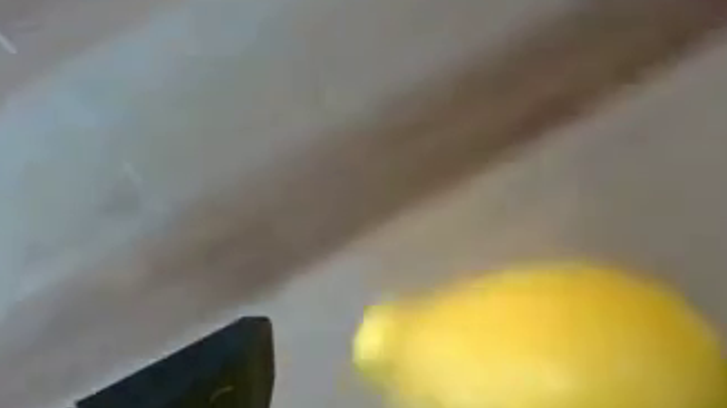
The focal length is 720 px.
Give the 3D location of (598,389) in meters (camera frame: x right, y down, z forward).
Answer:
(0.029, 0.022, 0.084)

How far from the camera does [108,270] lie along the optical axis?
117 millimetres

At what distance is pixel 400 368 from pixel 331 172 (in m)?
0.03

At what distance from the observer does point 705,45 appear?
0.347 feet

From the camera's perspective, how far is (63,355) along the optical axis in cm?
12.2

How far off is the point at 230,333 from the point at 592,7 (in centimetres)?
6.9

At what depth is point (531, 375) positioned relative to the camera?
0.09 meters

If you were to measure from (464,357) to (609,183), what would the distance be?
0.04 metres

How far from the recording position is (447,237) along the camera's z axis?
0.12 m

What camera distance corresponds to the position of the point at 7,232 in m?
0.11

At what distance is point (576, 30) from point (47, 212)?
8.3cm

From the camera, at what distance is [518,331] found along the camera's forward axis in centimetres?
9.0

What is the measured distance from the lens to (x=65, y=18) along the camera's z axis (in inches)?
4.07

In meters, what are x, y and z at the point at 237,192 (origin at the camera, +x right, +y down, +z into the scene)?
(-0.019, -0.002, 0.113)

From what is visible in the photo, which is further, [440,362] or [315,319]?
[315,319]

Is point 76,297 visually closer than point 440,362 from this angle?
No

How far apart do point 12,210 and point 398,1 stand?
0.213 feet

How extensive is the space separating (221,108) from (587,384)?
64 mm

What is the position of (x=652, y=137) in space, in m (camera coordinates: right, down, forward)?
(0.046, -0.011, 0.111)

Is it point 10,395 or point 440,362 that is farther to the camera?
point 10,395

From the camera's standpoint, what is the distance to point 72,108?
0.11 m
